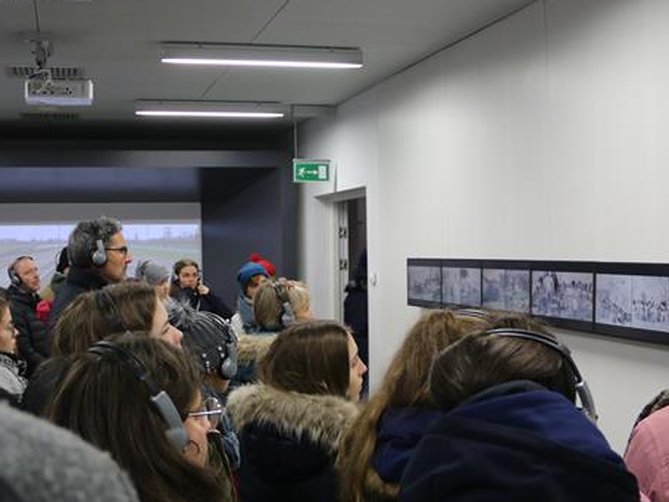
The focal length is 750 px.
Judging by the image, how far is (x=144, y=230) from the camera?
37.9ft

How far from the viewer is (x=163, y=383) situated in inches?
53.3

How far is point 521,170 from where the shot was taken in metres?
5.33

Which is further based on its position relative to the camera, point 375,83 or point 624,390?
point 375,83

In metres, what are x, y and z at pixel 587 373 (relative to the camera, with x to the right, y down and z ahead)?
(1.55, 0.76, 4.74)

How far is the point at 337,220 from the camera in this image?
931cm

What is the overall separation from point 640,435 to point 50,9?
4.56 meters

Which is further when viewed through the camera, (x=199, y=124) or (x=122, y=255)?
(x=199, y=124)

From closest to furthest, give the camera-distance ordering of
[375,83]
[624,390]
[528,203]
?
[624,390] < [528,203] < [375,83]

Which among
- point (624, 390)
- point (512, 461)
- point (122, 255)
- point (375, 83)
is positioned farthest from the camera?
point (375, 83)

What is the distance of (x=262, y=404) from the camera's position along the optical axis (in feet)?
6.43

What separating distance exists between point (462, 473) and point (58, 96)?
4.95 meters

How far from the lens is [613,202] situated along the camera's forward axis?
14.6 feet

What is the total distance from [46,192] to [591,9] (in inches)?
328

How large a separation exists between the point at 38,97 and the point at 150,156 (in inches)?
140

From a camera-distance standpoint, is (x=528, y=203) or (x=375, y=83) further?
(x=375, y=83)

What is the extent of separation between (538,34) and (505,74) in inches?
17.1

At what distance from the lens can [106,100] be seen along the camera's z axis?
25.9 ft

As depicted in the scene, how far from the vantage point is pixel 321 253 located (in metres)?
9.43

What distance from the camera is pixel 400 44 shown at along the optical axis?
20.2ft

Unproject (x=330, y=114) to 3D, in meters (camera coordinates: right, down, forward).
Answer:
(-0.06, -1.63, 8.95)

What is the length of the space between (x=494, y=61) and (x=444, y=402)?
4.67 meters

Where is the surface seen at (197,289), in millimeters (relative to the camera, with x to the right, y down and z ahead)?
(-1209, 338, 6512)
